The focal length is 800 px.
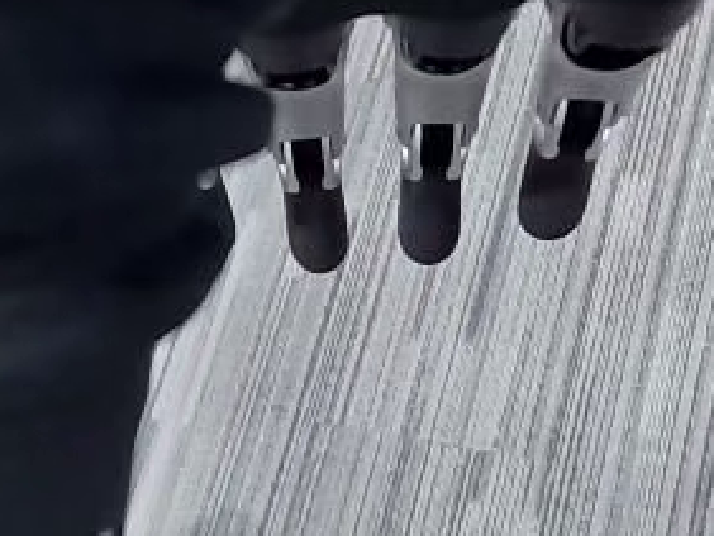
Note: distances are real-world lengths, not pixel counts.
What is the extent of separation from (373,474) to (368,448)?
0.025 metres

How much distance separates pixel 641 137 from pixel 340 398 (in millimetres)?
343

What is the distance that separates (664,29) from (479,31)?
2.7 centimetres

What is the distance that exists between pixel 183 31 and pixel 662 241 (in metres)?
0.663

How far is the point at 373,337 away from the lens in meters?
0.752

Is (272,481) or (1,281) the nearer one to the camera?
(1,281)

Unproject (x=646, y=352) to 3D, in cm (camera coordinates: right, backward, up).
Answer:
(22.1, -62.9, -6.7)

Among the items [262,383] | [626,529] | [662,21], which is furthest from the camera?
[262,383]

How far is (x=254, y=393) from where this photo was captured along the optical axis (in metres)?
0.785

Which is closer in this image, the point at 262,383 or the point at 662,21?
the point at 662,21

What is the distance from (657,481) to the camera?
577mm

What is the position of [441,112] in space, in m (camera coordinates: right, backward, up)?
(0.016, -0.163, 0.030)

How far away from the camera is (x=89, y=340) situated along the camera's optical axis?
60 mm

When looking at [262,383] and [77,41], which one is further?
[262,383]

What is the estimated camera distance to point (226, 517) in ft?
2.407

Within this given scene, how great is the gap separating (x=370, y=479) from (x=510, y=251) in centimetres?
23.6

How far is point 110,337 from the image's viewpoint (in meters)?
0.061

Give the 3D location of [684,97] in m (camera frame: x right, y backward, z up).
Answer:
(0.273, -0.725, 0.139)

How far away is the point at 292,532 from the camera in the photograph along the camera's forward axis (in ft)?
2.280

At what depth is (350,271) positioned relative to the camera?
79.6cm

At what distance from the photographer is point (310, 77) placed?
149 mm

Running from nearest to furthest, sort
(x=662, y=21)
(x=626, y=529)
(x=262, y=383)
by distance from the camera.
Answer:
(x=662, y=21), (x=626, y=529), (x=262, y=383)

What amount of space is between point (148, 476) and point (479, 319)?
375 mm
